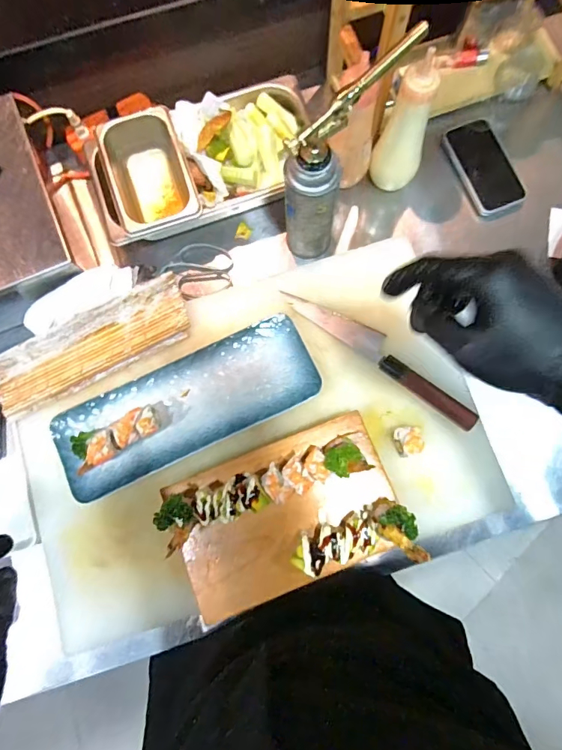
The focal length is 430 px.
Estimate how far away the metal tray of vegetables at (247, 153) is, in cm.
63.1
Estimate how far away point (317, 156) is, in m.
0.489
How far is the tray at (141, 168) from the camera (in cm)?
60.4
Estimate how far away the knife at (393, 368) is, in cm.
57.3
